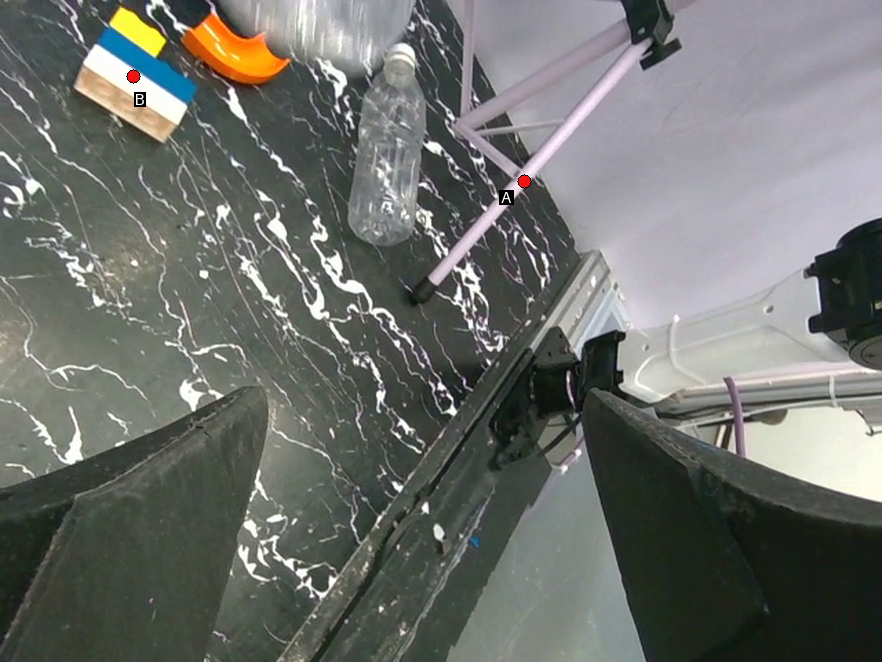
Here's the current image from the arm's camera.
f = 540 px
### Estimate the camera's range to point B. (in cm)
36.9 centimetres

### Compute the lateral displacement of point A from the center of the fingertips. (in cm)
8.8 centimetres right

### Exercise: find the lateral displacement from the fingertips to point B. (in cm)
20.5 centimetres left

